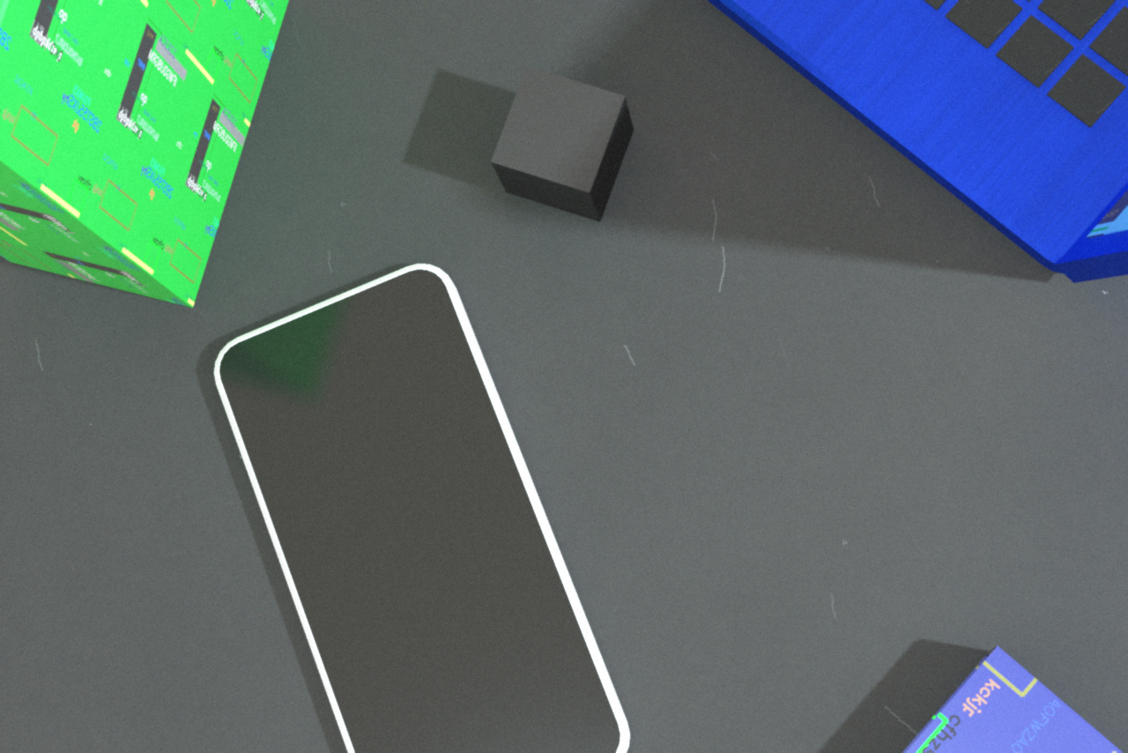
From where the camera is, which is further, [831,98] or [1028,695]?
[831,98]

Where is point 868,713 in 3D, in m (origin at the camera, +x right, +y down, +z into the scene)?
(0.086, 0.095, 0.553)

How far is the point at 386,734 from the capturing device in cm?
55.9

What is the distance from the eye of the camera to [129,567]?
0.587 meters

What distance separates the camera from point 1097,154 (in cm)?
56.4

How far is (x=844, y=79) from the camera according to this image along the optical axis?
0.578 m

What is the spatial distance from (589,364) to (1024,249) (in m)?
0.132

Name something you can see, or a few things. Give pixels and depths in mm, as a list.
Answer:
- cube (563, 144): 565 mm

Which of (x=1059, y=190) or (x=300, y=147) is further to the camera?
(x=300, y=147)

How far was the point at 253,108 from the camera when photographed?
23.98 inches

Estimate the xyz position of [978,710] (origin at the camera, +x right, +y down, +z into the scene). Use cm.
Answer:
(11.2, 9.0, 52.7)

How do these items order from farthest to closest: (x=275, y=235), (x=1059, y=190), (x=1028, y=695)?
(x=275, y=235)
(x=1059, y=190)
(x=1028, y=695)

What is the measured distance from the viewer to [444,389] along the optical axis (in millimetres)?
578

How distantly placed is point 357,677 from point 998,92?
0.253m

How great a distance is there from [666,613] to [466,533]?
0.205 feet

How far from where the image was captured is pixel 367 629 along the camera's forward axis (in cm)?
56.6

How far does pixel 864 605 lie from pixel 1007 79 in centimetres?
15.9

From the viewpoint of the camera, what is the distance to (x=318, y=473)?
57.7cm
